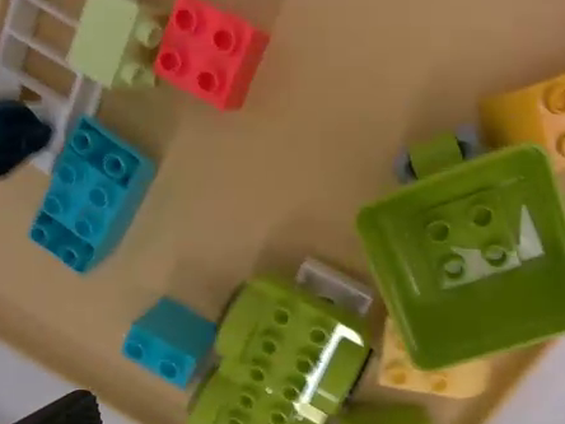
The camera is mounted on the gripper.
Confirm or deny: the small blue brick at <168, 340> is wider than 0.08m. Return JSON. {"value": false}
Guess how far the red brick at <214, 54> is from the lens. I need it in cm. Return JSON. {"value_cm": 18.6}
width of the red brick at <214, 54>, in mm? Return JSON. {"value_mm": 36}
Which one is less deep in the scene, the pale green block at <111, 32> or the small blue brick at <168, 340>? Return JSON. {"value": "pale green block"}
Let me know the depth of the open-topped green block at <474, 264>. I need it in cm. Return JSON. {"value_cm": 18.2}
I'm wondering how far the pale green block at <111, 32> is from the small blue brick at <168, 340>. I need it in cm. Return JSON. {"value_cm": 12.5}
